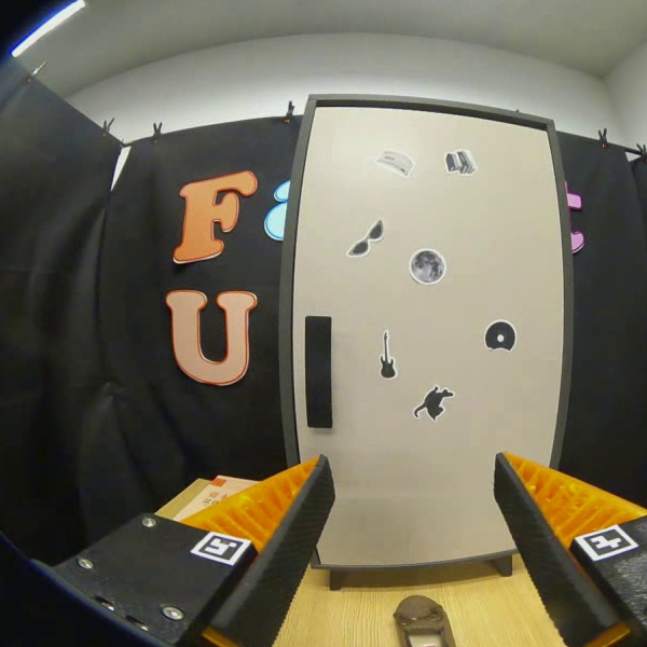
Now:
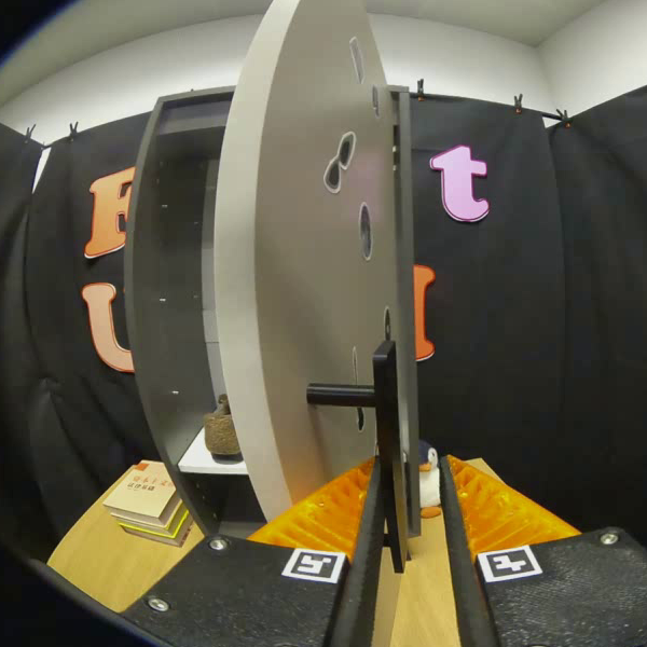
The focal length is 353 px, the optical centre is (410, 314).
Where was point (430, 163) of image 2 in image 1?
hidden
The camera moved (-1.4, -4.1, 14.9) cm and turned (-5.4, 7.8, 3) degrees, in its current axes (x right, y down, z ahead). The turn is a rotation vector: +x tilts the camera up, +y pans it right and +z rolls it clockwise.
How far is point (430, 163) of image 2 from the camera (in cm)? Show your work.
Match in image 1: hidden, so can't triangulate
Estimated depth ≈ 88.9 cm
